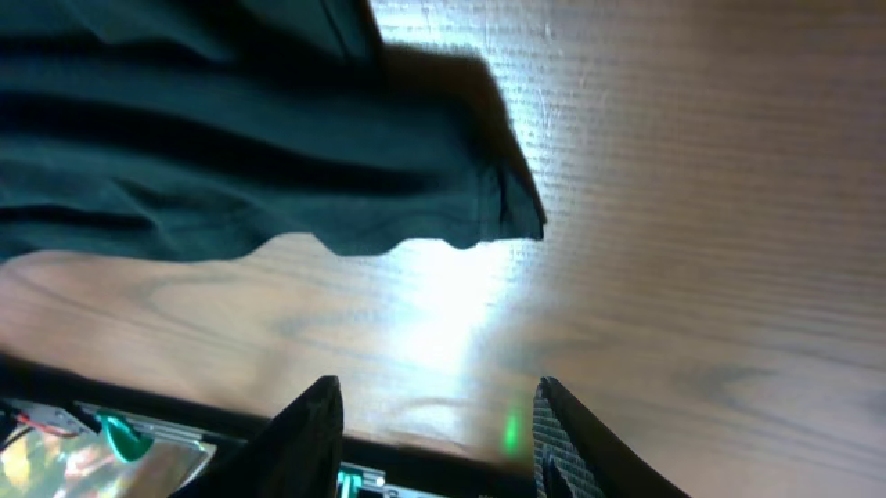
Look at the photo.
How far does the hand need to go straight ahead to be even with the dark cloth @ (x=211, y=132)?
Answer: Something like 9.7 centimeters.
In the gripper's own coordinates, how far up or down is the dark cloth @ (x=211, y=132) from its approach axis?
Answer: Shift 4.1 centimeters up.
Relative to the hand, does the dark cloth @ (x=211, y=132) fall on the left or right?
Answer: Looks like left.
